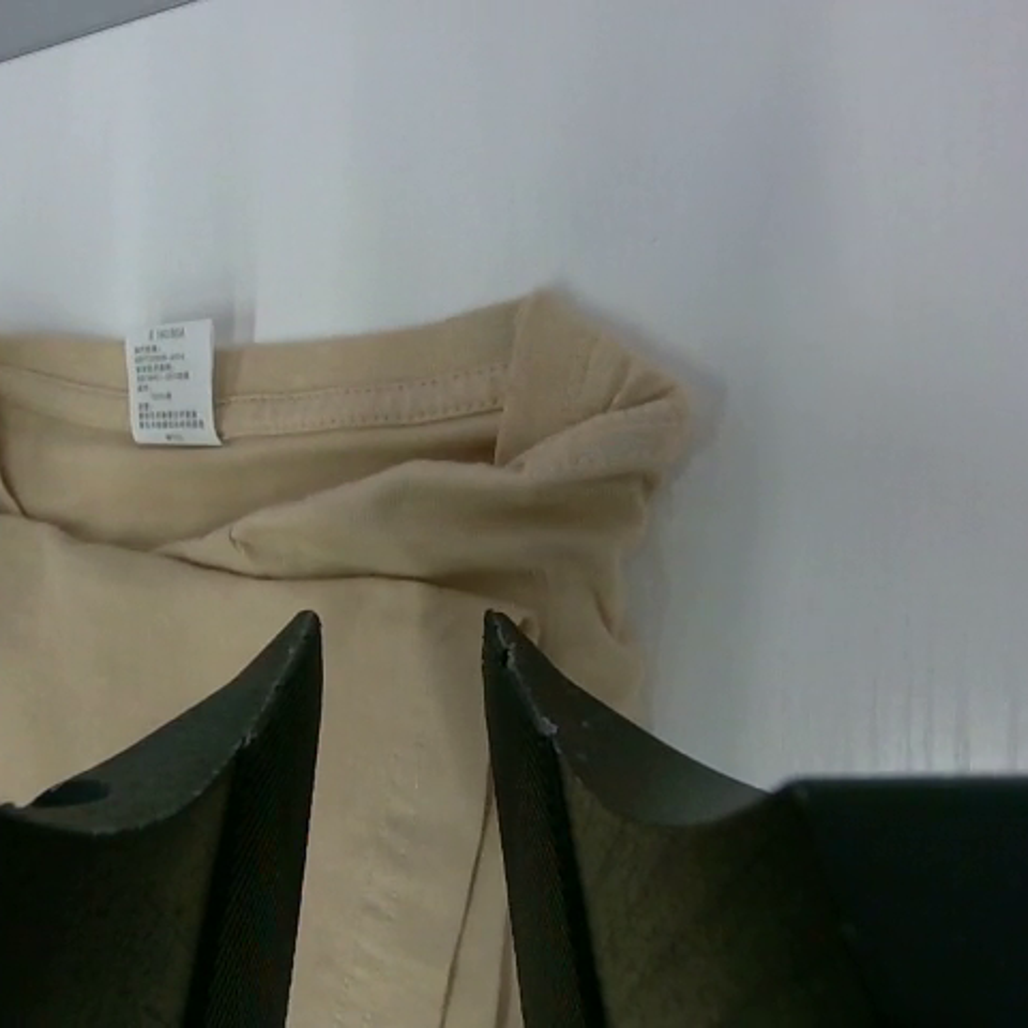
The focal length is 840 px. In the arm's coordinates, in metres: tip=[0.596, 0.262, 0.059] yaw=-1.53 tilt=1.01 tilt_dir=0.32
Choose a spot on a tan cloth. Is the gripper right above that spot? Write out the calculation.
Tan cloth: pixel (39, 583)
Where the gripper would land: (491, 622)
Gap right in the picture: about -0.146 m
Gap up in the picture: about 0.011 m
Picture right, in the arm's axes = (cos(yaw), sin(yaw)) = (cos(-1.53), sin(-1.53)) = (0.041, -0.999)
Picture up, in the arm's axes = (-sin(yaw), cos(yaw)) = (0.999, 0.041)
Move = gap right * picture right + gap up * picture up = -0.146 * (0.041, -0.999) + 0.011 * (0.999, 0.041) = (0.005, 0.146) m
Target = tip + move = (0.596, 0.262) + (0.005, 0.146) = (0.601, 0.408) m
Distance to move = sqrt(0.005^2 + 0.146^2) = 0.146 m
Lined up (within 0.02 m)? 0.146 >= 0.02, so no
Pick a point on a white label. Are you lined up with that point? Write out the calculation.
White label: pixel (168, 354)
Where the gripper would land: (491, 622)
Gap right in the picture: about -0.091 m
Gap up in the picture: about 0.074 m
Picture right, in the arm's axes = (cos(yaw), sin(yaw)) = (cos(-1.53), sin(-1.53)) = (0.041, -0.999)
Picture up, in the arm's axes = (-sin(yaw), cos(yaw)) = (0.999, 0.041)
Move = gap right * picture right + gap up * picture up = -0.091 * (0.041, -0.999) + 0.074 * (0.999, 0.041) = (0.070, 0.094) m
Target = tip + move = (0.596, 0.262) + (0.070, 0.094) = (0.666, 0.356) m
Distance to move = sqrt(0.070^2 + 0.094^2) = 0.117 m
Lined up (within 0.02 m)? 0.117 >= 0.02, so no
